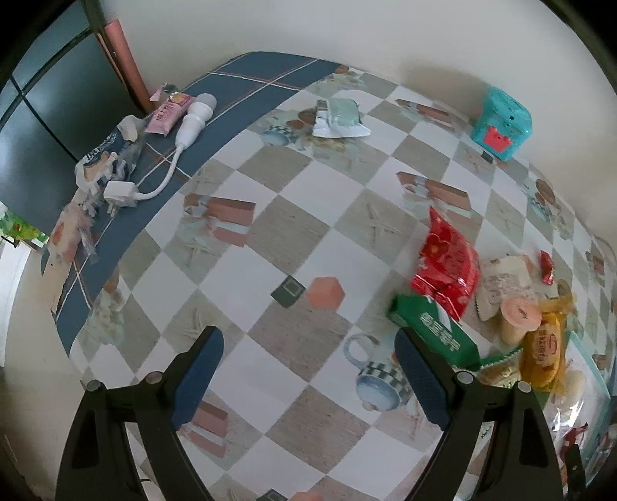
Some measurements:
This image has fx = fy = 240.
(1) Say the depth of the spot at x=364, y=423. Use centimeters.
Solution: 15.9 cm
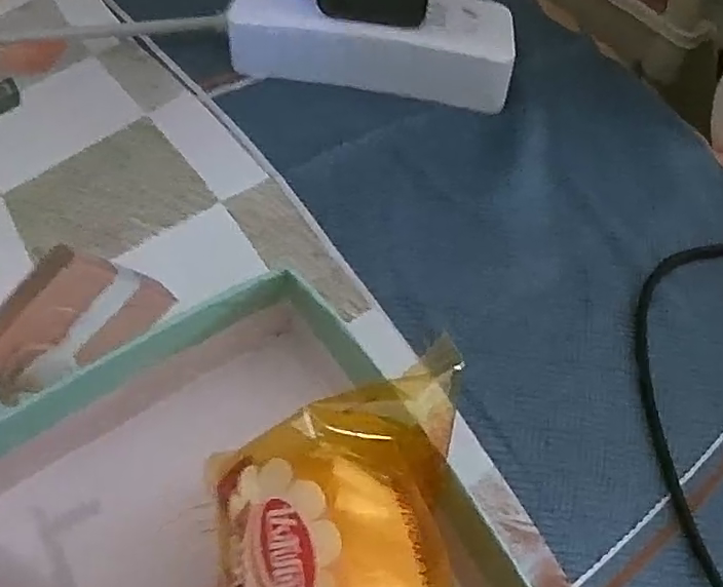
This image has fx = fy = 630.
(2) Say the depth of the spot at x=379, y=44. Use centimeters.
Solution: 23.7 cm
